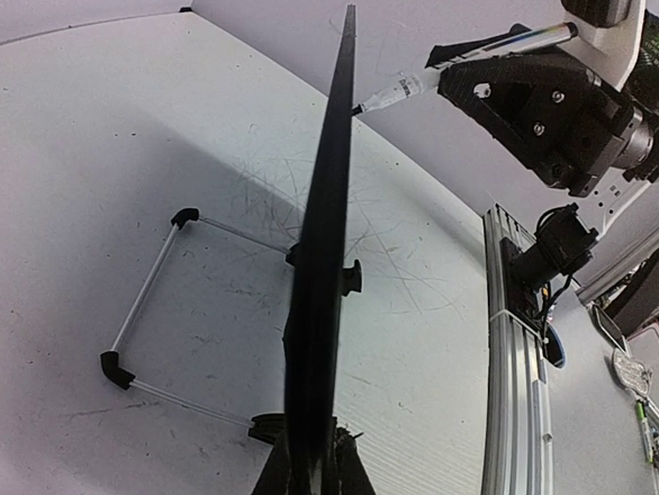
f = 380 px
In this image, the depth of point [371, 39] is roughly 0.629 m.
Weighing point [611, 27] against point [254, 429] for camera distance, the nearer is point [611, 27].
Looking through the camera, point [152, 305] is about 0.243 m away.
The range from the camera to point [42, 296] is 0.198 m.
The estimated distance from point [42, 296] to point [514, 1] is 0.746 m.
